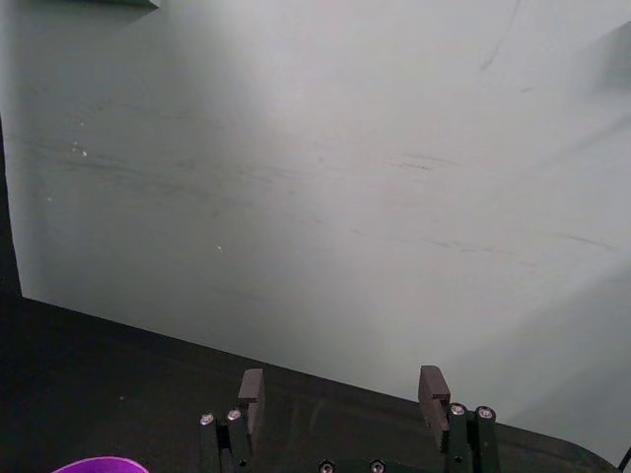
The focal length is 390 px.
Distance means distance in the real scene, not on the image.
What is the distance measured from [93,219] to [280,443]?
0.69 m

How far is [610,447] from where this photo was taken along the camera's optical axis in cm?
71.8

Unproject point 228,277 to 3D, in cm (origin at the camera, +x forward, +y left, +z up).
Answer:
(79.3, 17.7, -8.3)

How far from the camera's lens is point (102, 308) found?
2.873 ft

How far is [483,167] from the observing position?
2.159 feet

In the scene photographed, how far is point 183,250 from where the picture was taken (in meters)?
0.80

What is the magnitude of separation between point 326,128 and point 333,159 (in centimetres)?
5.6

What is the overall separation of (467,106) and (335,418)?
20.76 inches

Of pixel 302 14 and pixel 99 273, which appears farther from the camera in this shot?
pixel 99 273

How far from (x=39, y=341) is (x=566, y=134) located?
31.38 inches

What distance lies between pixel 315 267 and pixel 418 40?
43.6cm

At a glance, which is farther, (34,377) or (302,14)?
(302,14)

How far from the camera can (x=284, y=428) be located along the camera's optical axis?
0.38m

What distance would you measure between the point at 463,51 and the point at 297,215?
0.40 metres

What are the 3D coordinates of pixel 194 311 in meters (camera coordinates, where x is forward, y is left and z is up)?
(0.825, 0.256, -0.160)

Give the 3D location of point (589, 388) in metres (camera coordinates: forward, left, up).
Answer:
(0.699, -0.498, -0.276)

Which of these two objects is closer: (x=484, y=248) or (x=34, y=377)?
(x=34, y=377)

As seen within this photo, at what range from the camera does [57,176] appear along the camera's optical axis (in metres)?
0.83

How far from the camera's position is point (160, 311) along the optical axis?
0.84 m

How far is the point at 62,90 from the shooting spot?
787 mm

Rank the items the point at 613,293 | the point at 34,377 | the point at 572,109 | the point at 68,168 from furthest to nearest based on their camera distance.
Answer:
the point at 68,168 → the point at 613,293 → the point at 572,109 → the point at 34,377

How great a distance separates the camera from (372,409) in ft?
1.40

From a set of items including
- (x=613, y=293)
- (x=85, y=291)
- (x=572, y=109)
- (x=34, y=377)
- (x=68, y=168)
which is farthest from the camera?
(x=85, y=291)
